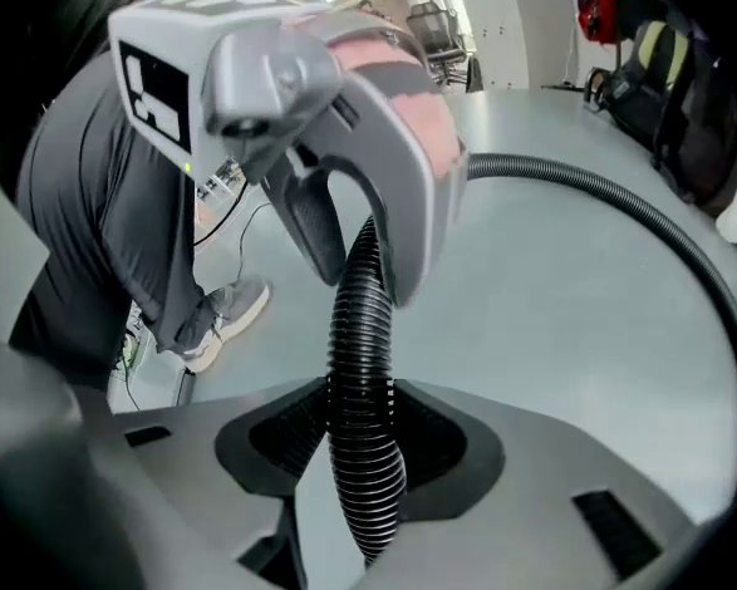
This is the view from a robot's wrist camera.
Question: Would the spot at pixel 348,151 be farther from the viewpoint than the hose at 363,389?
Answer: no

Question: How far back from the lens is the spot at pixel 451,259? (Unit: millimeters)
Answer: 259 mm

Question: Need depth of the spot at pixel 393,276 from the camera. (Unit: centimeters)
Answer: 10.3 cm

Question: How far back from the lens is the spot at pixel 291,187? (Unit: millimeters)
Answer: 96 mm

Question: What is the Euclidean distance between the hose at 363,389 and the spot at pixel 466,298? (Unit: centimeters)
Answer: 18.8 cm

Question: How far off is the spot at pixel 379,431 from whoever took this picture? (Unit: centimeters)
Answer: 9.2 cm

